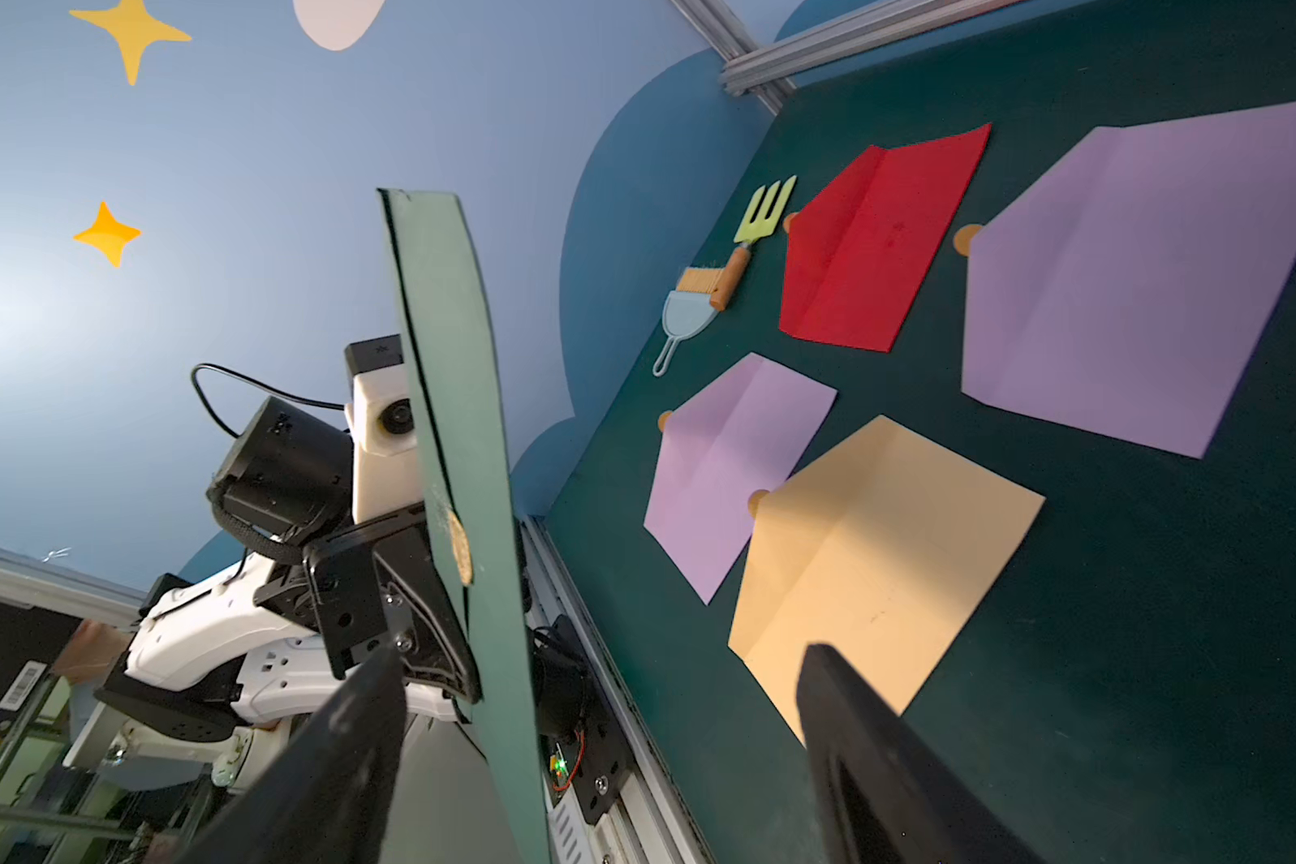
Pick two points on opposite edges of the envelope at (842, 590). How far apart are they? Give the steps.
Physical size ≈ 21.8 cm
Opposite edges: (770, 697), (941, 447)
Apparent size = √((941 - 770)² + (697 - 447)²) = 303 px
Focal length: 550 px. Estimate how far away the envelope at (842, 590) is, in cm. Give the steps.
Distance from the camera = focal length × physical size / apparent size = 550 × 21.8 / 303 = 39.6 cm
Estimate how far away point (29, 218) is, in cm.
57.9
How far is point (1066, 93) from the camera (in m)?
0.451
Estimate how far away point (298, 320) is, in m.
0.684
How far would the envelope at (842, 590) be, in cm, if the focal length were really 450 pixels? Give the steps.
Distance from the camera = focal length × physical size / apparent size = 450 × 21.8 / 303 = 32.4 cm
